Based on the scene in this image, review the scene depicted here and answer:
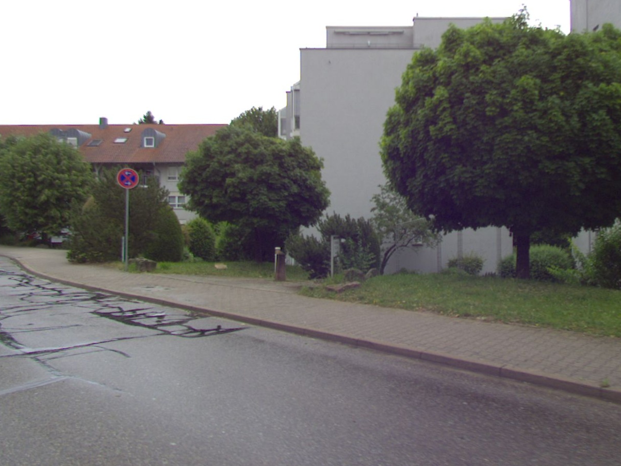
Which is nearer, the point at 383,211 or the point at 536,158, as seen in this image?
the point at 536,158

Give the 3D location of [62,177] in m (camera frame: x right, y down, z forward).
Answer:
(-15.74, -3.48, 34.57)

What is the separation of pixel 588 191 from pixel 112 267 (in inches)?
549

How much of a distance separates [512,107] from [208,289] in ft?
23.5

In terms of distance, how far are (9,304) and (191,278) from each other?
4365 millimetres

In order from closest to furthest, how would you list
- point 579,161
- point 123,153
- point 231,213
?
1. point 579,161
2. point 231,213
3. point 123,153

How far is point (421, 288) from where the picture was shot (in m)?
9.44

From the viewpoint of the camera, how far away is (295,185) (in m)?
17.2

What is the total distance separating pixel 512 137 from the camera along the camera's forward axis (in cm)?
931

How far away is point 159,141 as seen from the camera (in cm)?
5619

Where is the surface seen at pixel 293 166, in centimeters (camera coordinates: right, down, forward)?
(-53, -219, 1763)

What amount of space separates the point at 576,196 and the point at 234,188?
34.7 ft

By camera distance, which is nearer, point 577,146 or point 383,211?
point 577,146

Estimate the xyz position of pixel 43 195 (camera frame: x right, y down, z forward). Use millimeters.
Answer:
(-16368, -2250, 33525)

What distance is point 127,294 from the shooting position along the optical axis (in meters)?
11.2

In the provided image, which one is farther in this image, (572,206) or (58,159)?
(58,159)

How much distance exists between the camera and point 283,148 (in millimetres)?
16987

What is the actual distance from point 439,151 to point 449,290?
2.84 metres

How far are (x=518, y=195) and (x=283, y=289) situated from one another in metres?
5.23

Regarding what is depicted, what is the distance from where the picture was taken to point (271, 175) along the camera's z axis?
55.3ft

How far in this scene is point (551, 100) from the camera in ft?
29.6

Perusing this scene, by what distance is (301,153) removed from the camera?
18021 mm

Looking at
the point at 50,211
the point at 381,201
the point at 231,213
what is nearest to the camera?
the point at 231,213
